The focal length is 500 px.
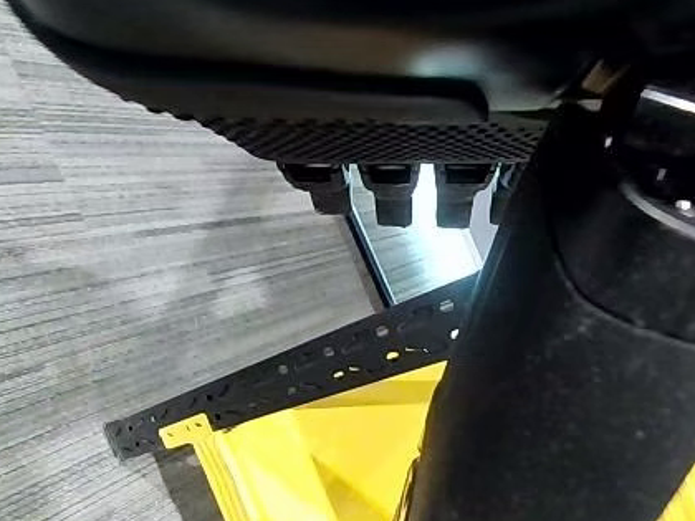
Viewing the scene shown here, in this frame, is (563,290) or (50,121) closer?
(563,290)

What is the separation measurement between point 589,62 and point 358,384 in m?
0.35

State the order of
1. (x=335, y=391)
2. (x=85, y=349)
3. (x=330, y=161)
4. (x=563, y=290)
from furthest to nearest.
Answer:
(x=85, y=349), (x=335, y=391), (x=330, y=161), (x=563, y=290)

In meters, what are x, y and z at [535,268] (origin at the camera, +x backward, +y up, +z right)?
(-0.061, -0.001, 0.024)

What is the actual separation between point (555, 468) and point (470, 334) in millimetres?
23

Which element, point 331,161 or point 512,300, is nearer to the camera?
point 512,300

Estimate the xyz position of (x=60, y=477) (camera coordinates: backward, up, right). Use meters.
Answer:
(-0.595, -0.238, -0.310)

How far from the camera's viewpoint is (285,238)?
90.7 cm

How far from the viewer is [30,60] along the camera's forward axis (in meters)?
0.74

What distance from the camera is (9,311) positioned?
24.44 inches

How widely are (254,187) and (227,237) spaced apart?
0.391ft

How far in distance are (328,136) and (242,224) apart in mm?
797

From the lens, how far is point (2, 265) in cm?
63.3

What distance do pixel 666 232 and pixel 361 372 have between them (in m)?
0.34

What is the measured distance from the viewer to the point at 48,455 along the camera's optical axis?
23.46 inches

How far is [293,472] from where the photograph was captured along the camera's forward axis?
1.767 ft

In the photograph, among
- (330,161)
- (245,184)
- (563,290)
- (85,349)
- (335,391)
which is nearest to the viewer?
(563,290)

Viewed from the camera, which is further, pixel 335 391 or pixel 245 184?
pixel 245 184

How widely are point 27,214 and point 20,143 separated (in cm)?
9.6

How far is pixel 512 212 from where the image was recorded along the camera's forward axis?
0.07m

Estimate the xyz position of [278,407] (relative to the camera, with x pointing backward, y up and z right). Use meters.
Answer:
(-0.442, -0.128, -0.058)

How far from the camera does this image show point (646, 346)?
0.06 meters

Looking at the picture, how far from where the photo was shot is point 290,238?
0.92m
